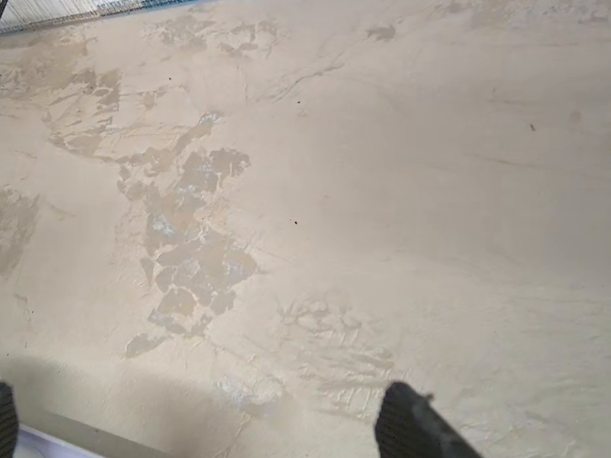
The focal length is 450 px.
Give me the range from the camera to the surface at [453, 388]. 29.0 cm
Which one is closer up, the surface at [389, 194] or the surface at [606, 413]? the surface at [606, 413]
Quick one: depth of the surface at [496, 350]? 29.3 cm
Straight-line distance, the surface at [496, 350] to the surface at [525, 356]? 1.3 cm
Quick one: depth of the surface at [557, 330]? 29.2 cm
